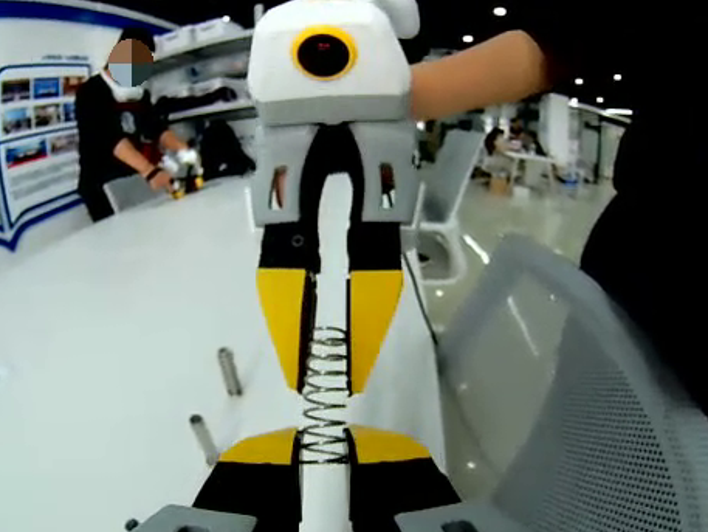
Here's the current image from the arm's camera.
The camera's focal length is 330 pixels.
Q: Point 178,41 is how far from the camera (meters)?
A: 1.946 meters
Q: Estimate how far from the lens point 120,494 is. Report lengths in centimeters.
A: 17.1 centimeters
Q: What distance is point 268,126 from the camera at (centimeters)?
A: 15.6 centimeters
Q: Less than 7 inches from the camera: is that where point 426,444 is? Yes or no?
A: no
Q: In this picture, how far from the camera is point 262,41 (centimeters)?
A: 11.2 centimeters
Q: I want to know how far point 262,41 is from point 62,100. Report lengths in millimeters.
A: 2721 millimeters
